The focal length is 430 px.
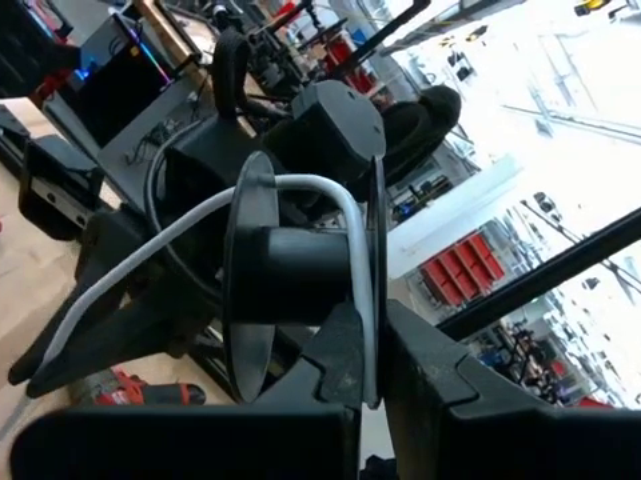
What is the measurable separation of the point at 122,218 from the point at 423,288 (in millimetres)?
5428

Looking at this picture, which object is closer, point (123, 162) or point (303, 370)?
point (303, 370)

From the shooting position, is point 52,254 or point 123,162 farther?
point 123,162

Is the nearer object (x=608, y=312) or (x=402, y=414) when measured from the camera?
(x=402, y=414)

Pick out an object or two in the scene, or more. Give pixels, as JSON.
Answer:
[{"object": "small black round disc", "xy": [282, 267]}]

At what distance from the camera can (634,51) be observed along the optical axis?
9.763 ft

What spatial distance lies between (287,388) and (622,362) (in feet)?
17.974

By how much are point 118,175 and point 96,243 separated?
2530 mm

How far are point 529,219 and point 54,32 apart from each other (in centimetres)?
480.8

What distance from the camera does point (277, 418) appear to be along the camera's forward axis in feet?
0.114

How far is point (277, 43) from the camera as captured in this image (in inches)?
121.47

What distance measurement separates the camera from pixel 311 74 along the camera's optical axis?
11.163 feet

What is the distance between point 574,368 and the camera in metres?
4.686

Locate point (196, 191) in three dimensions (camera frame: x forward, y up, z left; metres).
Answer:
(0.223, 0.025, 0.063)

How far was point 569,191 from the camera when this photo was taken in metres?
4.635

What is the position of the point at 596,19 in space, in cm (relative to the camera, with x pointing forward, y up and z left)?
(317.2, 164.5, -205.3)

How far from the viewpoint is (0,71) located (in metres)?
1.905

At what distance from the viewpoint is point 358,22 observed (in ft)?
14.266
